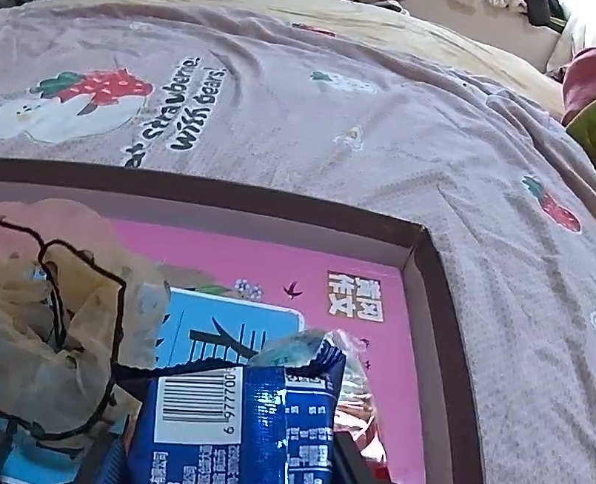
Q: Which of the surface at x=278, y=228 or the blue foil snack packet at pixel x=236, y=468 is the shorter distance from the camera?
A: Depth-wise, of the surface at x=278, y=228 and the blue foil snack packet at pixel x=236, y=468, the nearer is the blue foil snack packet at pixel x=236, y=468.
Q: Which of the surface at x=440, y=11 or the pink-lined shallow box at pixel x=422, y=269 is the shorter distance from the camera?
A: Depth-wise, of the surface at x=440, y=11 and the pink-lined shallow box at pixel x=422, y=269, the nearer is the pink-lined shallow box at pixel x=422, y=269.
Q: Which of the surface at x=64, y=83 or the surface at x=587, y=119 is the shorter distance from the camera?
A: Depth-wise, of the surface at x=64, y=83 and the surface at x=587, y=119, the nearer is the surface at x=64, y=83.
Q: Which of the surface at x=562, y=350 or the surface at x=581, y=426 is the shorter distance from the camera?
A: Depth-wise, of the surface at x=562, y=350 and the surface at x=581, y=426, the nearer is the surface at x=581, y=426.
